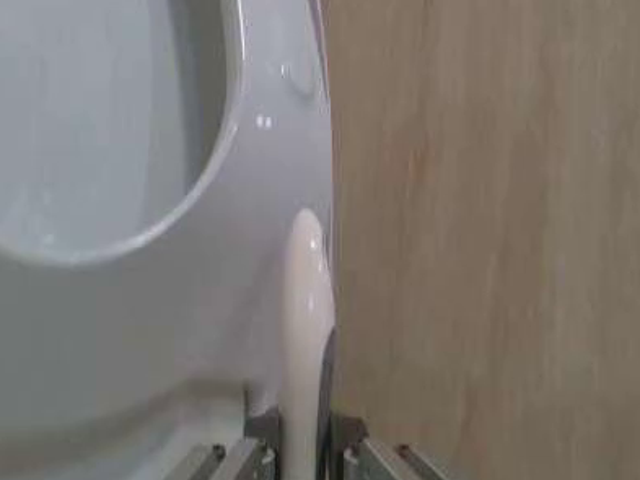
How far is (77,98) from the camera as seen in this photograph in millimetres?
323

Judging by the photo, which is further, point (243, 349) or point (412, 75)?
point (412, 75)

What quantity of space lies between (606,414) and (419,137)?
328 mm

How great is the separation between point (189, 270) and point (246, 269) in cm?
3.9

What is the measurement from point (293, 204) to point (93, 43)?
15.1 cm

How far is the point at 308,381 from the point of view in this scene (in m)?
0.20

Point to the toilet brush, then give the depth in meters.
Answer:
(302, 342), 0.199 meters

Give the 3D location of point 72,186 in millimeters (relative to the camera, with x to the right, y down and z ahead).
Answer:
(-150, -24, 311)

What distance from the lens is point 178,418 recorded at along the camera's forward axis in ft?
0.98

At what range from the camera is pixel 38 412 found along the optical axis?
236mm

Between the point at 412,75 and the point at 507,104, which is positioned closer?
the point at 507,104

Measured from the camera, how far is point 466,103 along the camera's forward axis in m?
0.68

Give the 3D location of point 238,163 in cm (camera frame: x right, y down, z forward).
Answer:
(-4.7, -3.3, 30.2)

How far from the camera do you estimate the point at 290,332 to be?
0.20 m

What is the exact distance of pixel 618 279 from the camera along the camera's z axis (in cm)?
54.0

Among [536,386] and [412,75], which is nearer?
[536,386]

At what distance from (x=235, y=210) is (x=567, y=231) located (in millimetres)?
414

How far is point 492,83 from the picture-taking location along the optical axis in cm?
65.8
